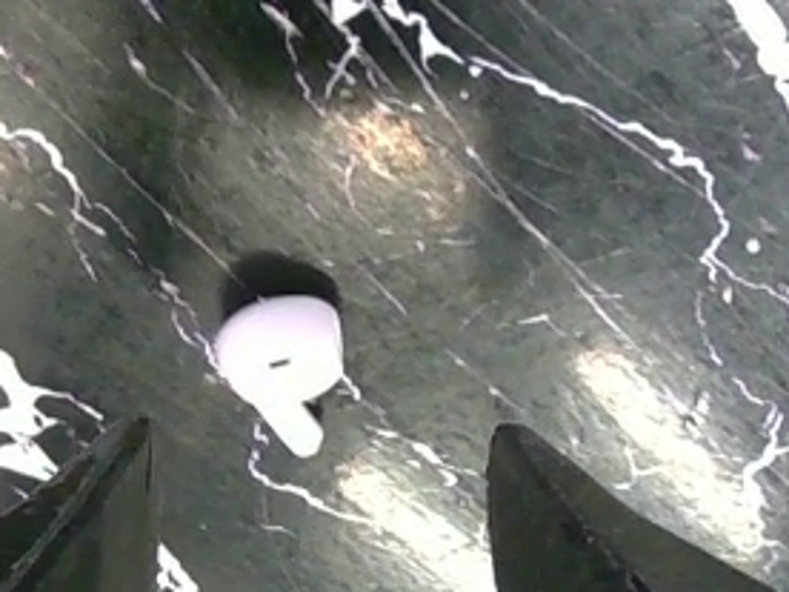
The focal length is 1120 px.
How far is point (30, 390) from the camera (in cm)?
17.6
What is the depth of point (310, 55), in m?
0.139
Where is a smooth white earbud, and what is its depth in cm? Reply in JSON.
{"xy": [278, 350], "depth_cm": 15.5}
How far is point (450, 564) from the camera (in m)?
0.202
